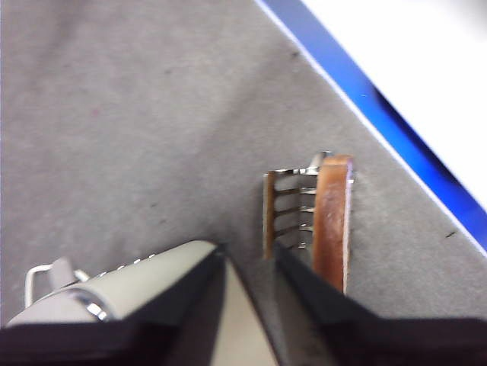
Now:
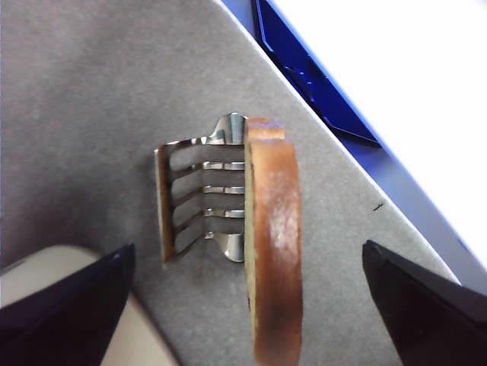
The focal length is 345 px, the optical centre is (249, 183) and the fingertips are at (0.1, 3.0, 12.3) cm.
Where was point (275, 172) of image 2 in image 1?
[330, 184]
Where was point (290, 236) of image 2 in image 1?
[336, 224]
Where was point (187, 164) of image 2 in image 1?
[288, 187]
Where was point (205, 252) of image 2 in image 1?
[299, 258]
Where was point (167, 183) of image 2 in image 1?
[271, 199]
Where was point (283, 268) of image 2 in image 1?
[330, 243]
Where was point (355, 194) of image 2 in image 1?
[429, 221]
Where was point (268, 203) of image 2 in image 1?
[324, 202]
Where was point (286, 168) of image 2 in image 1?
[338, 182]
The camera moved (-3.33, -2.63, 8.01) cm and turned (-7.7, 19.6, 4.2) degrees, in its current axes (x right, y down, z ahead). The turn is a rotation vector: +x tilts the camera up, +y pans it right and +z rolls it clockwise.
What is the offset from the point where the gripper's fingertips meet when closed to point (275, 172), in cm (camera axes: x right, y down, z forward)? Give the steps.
Match in image 1: (330, 184)
Lens distortion: small
Without the rotation = (330, 184) rotated by (7.7, -19.6, -4.2) degrees = (209, 136)
Disparity in x = 209 − 275 = -66 px
Pixels from centre = 209 − 249 = -40 px
Depth = (focal length × move right − pixels from centre × move ahead) / disparity = (345 × (-3.33) − (-40) × 8.01) / (-66) = (-1148.85 − (-320.4)) / (-66) = -828.45 / (-66) = 12.6 cm
Right of the camera = (x − centre x) × depth / focal length = (275 − 249) × 12.6 / 345 = 0.9 cm
Down from the camera = (y − centre y) × depth / focal length = (172 − 183) × 12.6 / 345 = -0.4 cm
From the fingertips = (right, down, depth) − fingertips = (0.9, -0.4, 12.6) − (0.1, 3.0, 12.3) = (0.8, -3.4, 0.3) cm
Would closing now pinch that exact spot? no
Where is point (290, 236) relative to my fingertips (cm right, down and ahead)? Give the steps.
Match in image 1: (336, 224)
Lens distortion: small
Without the rotation = (336, 224) rotated by (7.7, -19.6, -4.2) degrees = (217, 175)
Disparity in x = 217 − 290 = -73 px
Pixels from centre = 217 − 249 = -32 px
Depth = (focal length × move right − pixels from centre × move ahead) / disparity = (345 × (-3.33) − (-32) × 8.01) / (-73) = (-1148.85 − (-256.32)) / (-73) = -892.53 / (-73) = 12.2 cm
Right of the camera = (x − centre x) × depth / focal length = (290 − 249) × 12.2 / 345 = 1.4 cm
Down from the camera = (y − centre y) × depth / focal length = (236 − 183) × 12.2 / 345 = 1.9 cm
From the fingertips = (right, down, depth) − fingertips = (1.4, 1.9, 12.2) − (0.1, 3.0, 12.3) = (1.3, -1.1, -0.1) cm
Would closing now pinch that exact spot? maybe
